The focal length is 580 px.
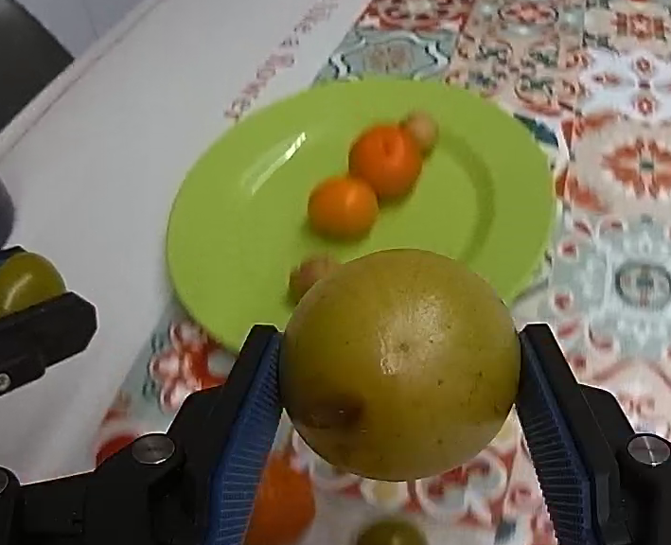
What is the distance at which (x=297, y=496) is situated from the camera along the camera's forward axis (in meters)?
0.215

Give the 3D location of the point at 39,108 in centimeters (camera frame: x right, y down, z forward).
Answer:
(-29.0, -14.6, 49.6)

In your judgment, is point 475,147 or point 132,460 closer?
point 132,460

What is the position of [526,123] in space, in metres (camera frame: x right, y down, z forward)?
(0.124, -0.096, 0.357)

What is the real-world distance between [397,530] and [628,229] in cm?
20.1

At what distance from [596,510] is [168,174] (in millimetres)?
372

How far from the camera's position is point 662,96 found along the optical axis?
351mm

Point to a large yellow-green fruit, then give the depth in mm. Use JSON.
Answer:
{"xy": [402, 362], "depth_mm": 95}

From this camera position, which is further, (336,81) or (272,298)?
(336,81)

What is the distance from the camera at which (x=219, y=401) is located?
95 millimetres

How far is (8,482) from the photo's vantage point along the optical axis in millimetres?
73

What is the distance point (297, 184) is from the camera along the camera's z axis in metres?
0.353

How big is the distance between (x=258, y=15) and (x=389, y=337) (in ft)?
1.655

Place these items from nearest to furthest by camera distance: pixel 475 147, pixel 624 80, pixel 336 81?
pixel 475 147
pixel 624 80
pixel 336 81

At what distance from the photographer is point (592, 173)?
1.051 feet

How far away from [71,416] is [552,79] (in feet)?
1.249

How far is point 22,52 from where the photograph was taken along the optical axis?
532mm

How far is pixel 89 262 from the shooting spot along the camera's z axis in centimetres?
35.5
